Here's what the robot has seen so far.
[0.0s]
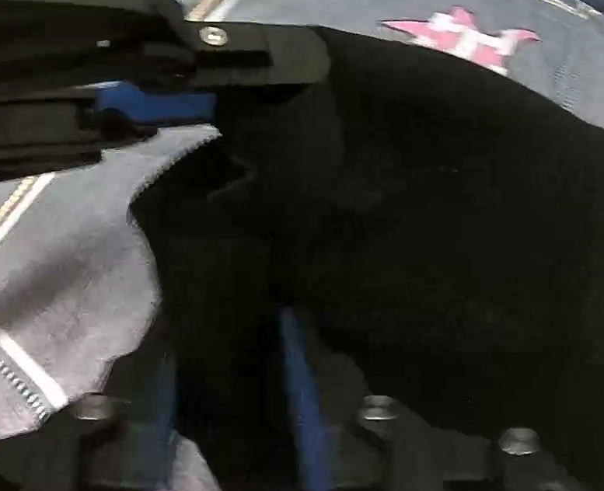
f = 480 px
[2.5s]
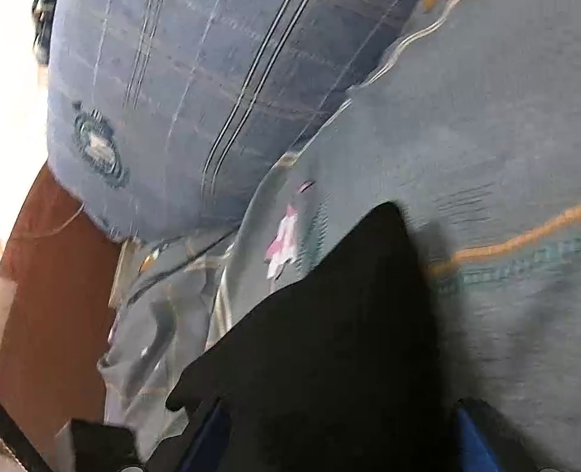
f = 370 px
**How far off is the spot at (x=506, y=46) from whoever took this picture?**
13.4 centimeters.

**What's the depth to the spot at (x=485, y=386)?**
9.3 centimeters.

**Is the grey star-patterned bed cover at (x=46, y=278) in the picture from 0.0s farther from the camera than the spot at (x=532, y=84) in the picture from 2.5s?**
Yes.

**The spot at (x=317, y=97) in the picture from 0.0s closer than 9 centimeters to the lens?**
No.

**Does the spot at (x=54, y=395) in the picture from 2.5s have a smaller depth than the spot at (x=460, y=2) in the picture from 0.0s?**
No.

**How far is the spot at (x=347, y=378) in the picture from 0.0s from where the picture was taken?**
9.6 centimeters.

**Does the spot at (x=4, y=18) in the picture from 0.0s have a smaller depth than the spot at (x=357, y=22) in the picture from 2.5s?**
Yes.

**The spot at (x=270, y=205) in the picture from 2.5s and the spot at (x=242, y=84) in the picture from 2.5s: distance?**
14.8 centimeters.

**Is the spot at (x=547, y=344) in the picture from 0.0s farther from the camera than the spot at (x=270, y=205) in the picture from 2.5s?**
No.

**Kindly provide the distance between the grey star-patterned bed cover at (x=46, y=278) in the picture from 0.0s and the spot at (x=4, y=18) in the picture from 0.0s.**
14.1 centimeters.

